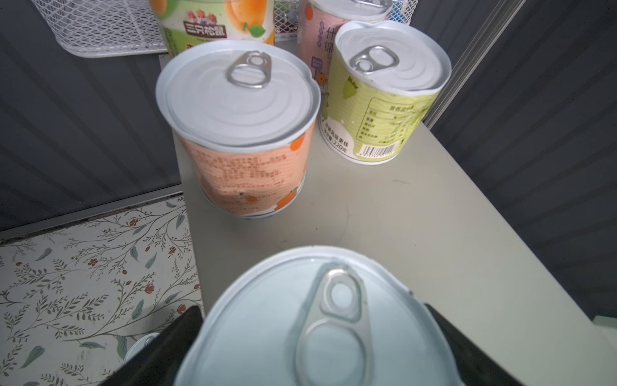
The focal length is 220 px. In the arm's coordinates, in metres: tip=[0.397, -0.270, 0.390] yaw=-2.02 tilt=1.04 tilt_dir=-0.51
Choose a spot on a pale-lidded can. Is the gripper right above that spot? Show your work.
Pale-lidded can: pixel (300, 337)
Going straight down, the gripper lands at: (306, 318)
Gap right in the image ≈ -0.005 m
Gap up in the image ≈ -0.007 m
Image right, in the arm's axes = (cos(yaw), sin(yaw)) = (cos(-2.02), sin(-2.02)) = (-0.434, -0.901)
Image up, in the arm's axes = (-sin(yaw), cos(yaw)) = (0.901, -0.434)
Move = gap right * image right + gap up * image up = -0.005 * (-0.434, -0.901) + (-0.007) * (0.901, -0.434) = (-0.004, 0.008) m
Target = tip + move = (0.397, -0.270) + (-0.004, 0.008) = (0.393, -0.262) m
Length of the move = sqrt((-0.004)^2 + 0.008^2) = 0.009 m
Lined up (within 0.02 m)? 0.009 < 0.02, so yes
